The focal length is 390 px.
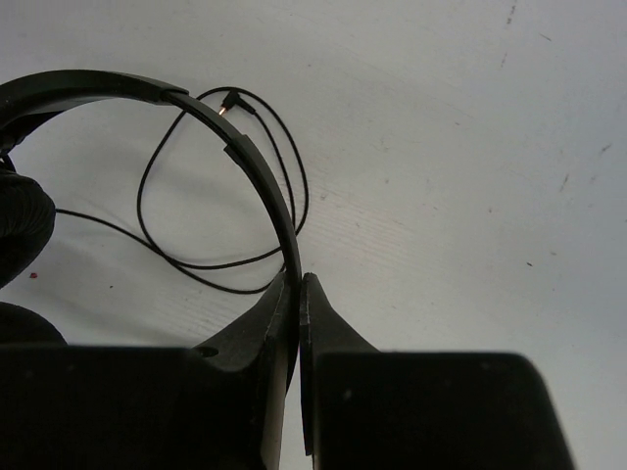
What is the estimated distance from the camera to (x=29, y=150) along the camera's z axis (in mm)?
247

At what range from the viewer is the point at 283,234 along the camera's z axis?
0.414 feet

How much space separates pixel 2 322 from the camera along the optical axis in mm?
161

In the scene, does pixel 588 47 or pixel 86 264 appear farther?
pixel 588 47

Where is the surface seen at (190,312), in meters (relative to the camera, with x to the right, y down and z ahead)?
(-0.084, 0.049, 0.261)

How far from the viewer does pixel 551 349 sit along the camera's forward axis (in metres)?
0.294

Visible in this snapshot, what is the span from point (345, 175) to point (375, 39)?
10.0cm

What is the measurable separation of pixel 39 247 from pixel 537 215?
1.034 ft

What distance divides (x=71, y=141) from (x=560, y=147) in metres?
0.352

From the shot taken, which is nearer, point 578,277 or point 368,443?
point 368,443

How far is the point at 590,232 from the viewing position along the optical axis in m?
0.296

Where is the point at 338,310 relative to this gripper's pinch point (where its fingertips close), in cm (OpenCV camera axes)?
(2.4, 3.3, 12.4)

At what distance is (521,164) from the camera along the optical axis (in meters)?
0.288

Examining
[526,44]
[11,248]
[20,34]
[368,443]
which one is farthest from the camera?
[526,44]

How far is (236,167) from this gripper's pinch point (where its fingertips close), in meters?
0.139

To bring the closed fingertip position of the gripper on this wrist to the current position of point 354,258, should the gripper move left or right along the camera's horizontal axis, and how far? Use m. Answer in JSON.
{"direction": "right", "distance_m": 0.035}

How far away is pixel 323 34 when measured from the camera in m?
0.268

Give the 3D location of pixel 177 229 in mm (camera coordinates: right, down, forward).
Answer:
(-92, -8, 259)

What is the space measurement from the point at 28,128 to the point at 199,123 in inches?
5.68

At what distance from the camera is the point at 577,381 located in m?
0.297

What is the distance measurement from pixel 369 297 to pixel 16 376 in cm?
25.4

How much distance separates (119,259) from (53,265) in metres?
0.042

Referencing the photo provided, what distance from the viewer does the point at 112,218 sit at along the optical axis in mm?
254

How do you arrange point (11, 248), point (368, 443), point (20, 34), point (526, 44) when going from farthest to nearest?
point (526, 44) → point (20, 34) → point (11, 248) → point (368, 443)

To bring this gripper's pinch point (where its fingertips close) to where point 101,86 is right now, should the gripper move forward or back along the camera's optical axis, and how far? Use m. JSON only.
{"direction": "back", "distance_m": 0.037}

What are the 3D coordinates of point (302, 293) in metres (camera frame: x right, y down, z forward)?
(-0.004, 0.017, 0.123)

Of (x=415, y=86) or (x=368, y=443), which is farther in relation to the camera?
(x=415, y=86)
